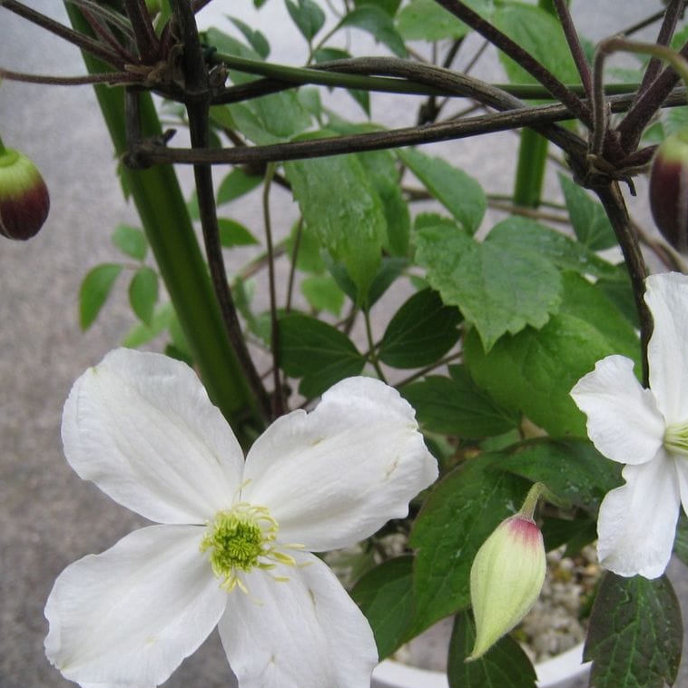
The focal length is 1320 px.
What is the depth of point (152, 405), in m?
0.262
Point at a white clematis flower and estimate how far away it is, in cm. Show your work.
Pixel: (228, 535)
Opposite edges: (51, 620), (420, 443)
Apparent size = √((420 - 51)² + (620 - 443)²) = 409 px
True size ≈ 8.3 cm
Distance = focal length × true size / apparent size = 1320 × 8.3 / 409 = 26.8 cm
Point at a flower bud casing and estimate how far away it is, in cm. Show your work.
Pixel: (506, 578)
Opposite edges: (479, 657), (527, 514)
Apparent size = √((527 - 479)² + (657 - 514)²) = 151 px
True size ≈ 3.0 cm
Distance = focal length × true size / apparent size = 1320 × 3.0 / 151 = 26.2 cm
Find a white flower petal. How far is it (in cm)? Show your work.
Pixel: (340, 466)
Opposite edges: (253, 503), (415, 423)
Apparent size = √((415 - 253)² + (503 - 423)²) = 181 px
True size ≈ 3.6 cm
Distance = focal length × true size / apparent size = 1320 × 3.6 / 181 = 26.3 cm
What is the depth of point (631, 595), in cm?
29.4
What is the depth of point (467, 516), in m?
0.290
